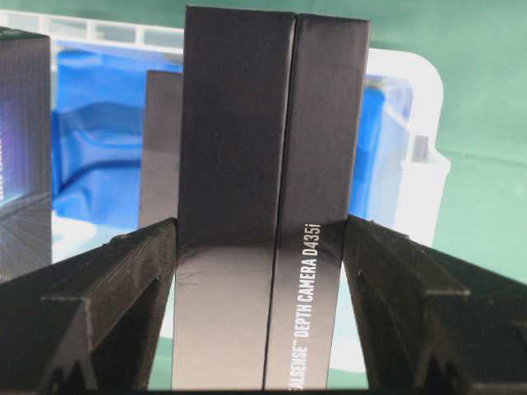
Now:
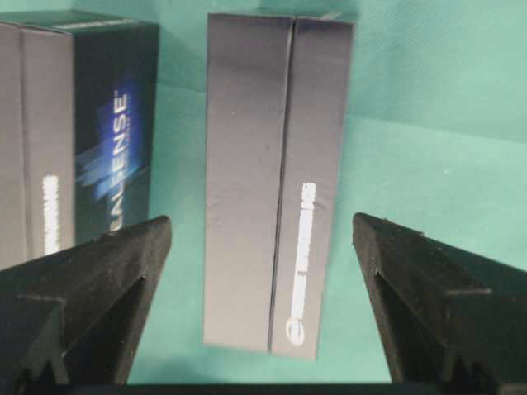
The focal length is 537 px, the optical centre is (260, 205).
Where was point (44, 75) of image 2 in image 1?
hidden
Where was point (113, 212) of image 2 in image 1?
out of view
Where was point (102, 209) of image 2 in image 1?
out of view
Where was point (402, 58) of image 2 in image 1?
hidden
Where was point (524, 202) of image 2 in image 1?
out of view
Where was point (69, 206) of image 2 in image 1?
out of view
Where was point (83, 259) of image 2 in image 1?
on the gripper
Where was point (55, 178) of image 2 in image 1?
out of view
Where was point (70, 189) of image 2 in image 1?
out of view
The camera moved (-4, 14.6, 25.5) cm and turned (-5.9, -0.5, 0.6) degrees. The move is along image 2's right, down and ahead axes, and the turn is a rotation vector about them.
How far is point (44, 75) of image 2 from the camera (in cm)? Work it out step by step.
In image 1: hidden, so can't triangulate
Depth ≈ 20.8 cm
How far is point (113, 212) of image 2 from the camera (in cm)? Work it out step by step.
In image 1: out of view, so can't triangulate
Depth ≈ 27.1 cm
